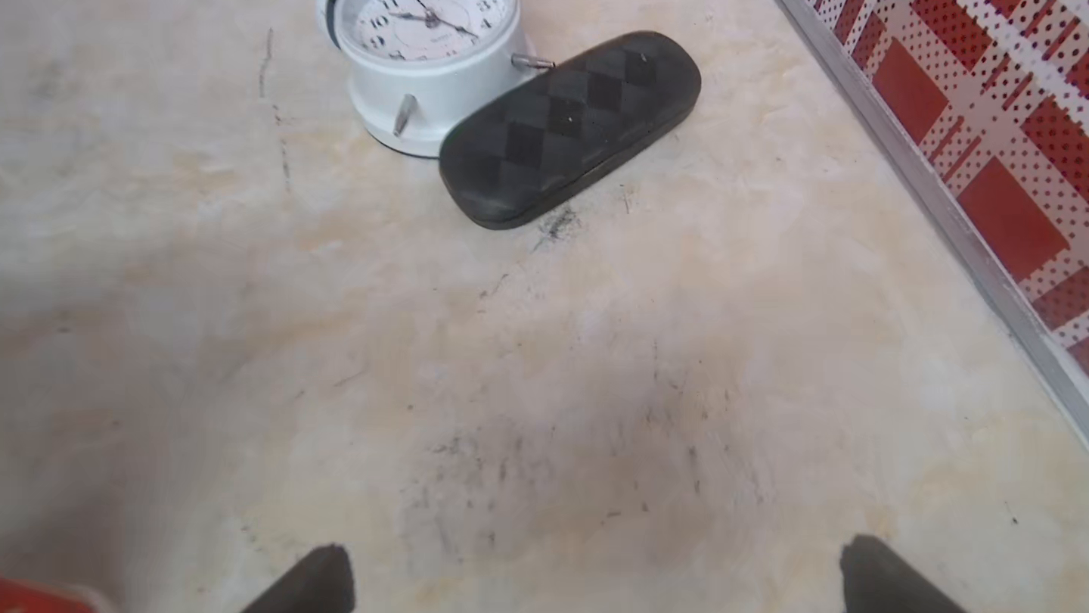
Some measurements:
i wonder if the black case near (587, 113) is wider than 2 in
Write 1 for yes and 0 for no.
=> 1
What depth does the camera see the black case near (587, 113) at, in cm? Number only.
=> 27.8
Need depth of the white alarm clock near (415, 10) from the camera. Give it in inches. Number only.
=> 11.6
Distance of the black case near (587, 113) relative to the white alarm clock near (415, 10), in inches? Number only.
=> 4.7
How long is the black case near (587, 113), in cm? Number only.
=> 16.2
